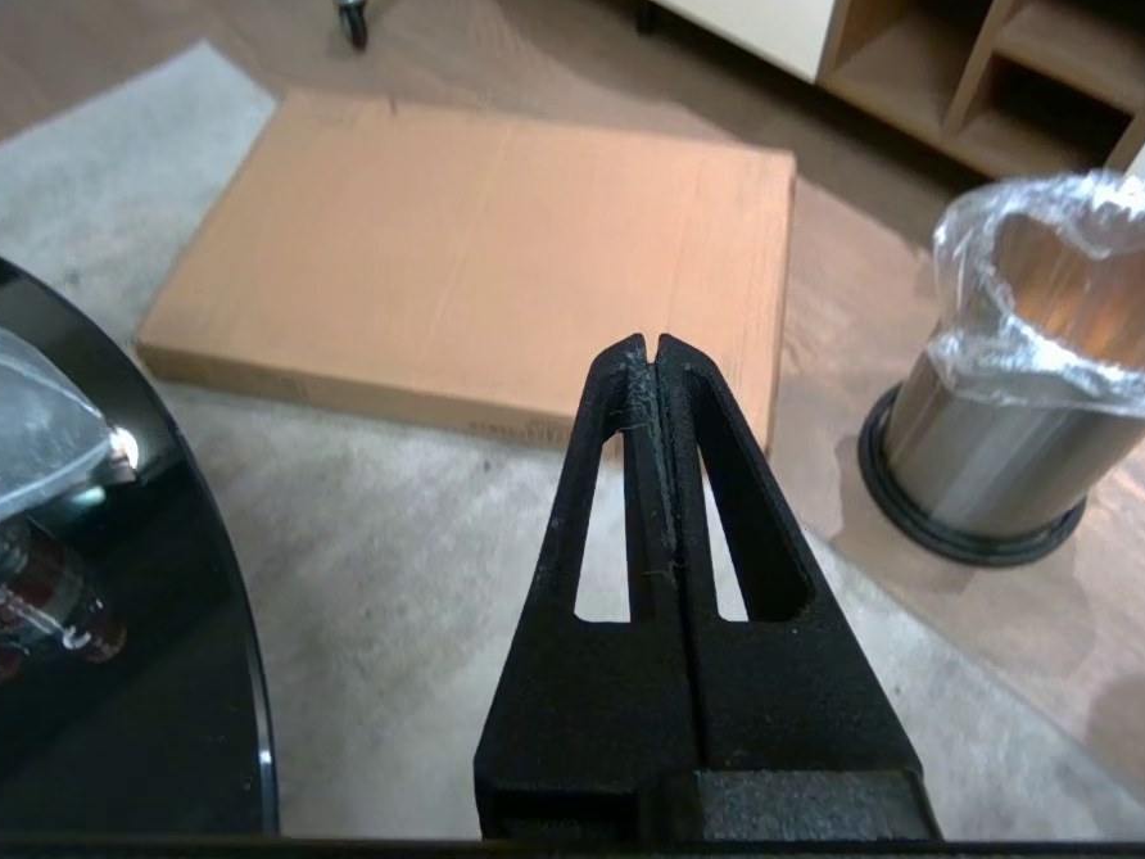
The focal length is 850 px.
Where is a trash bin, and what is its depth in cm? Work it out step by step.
Pixel: (1128, 321)
Edges: (974, 191), (1132, 447)
Apparent size = √((1132 - 974)² + (447 - 191)²) = 301 px
Physical size ≈ 24.3 cm
Depth = focal length · physical size / apparent size = 850 · 24.3 / 301 = 68.6 cm
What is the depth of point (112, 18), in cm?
146.7
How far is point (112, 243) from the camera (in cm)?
114.3
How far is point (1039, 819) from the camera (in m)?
0.71
